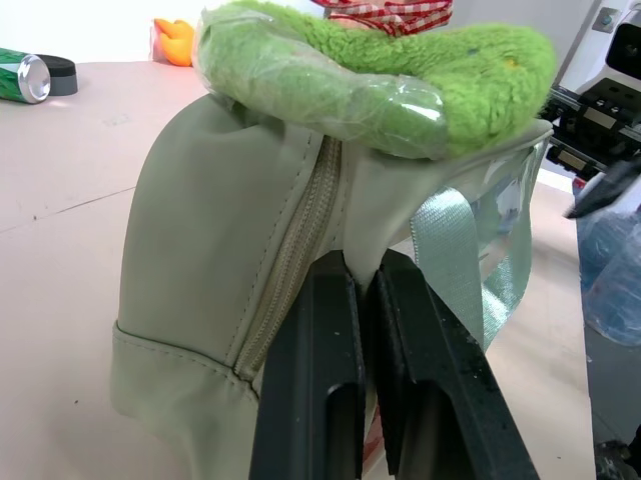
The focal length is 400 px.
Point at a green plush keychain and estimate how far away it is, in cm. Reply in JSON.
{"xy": [435, 95], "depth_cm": 7.3}
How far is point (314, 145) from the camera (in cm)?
9.0
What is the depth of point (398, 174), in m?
0.083
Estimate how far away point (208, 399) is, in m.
0.114
